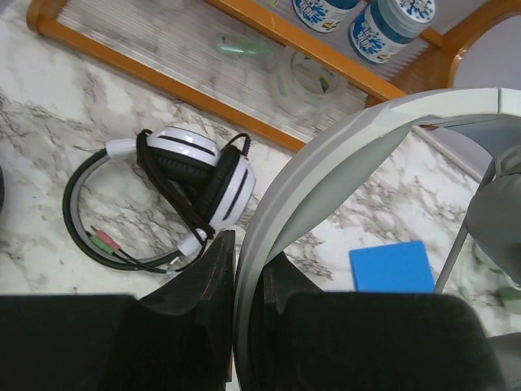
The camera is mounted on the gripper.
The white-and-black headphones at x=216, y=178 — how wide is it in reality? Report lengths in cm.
19.2 cm
